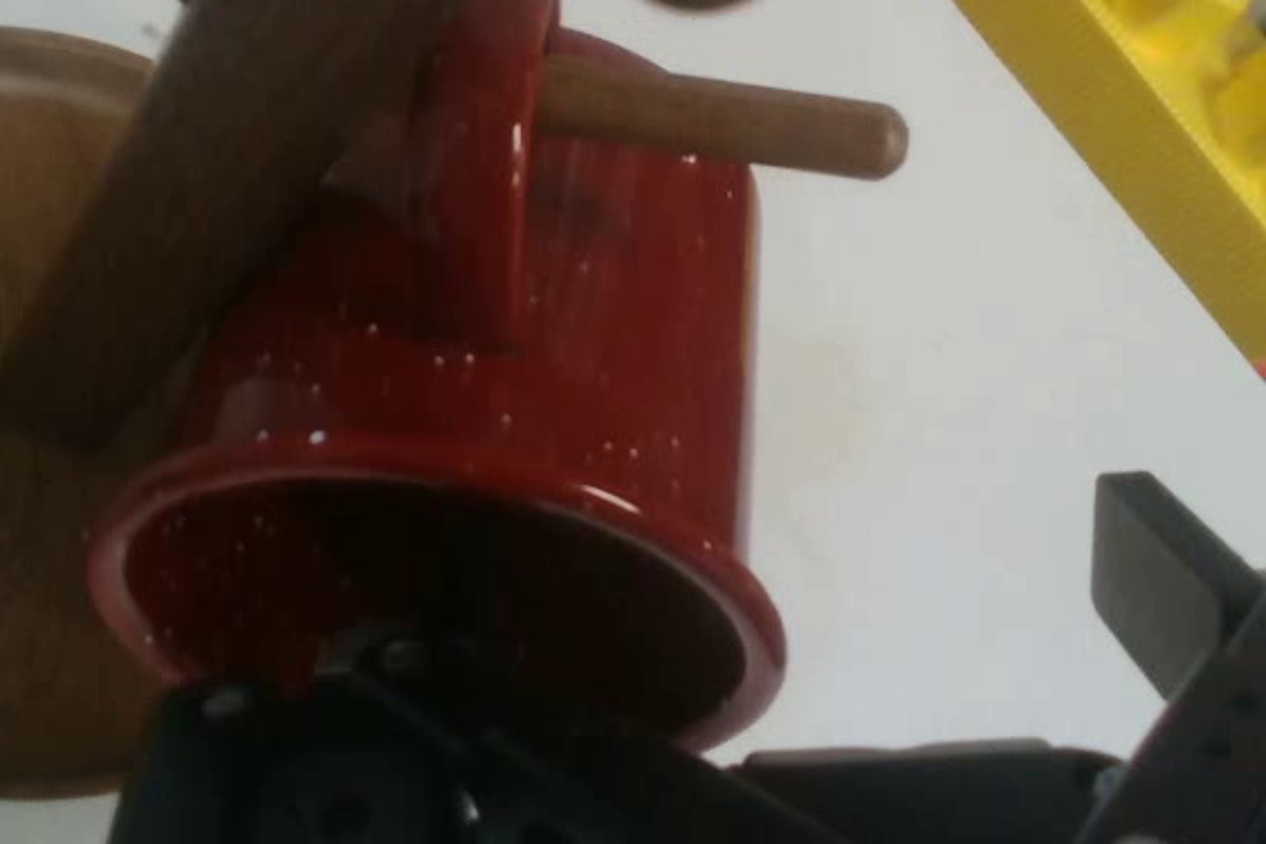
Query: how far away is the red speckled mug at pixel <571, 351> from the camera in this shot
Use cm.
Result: 17.3 cm or so.
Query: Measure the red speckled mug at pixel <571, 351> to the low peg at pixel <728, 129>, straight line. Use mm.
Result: That's roughly 37 mm.
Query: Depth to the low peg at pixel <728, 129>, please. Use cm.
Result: Approximately 15.3 cm.
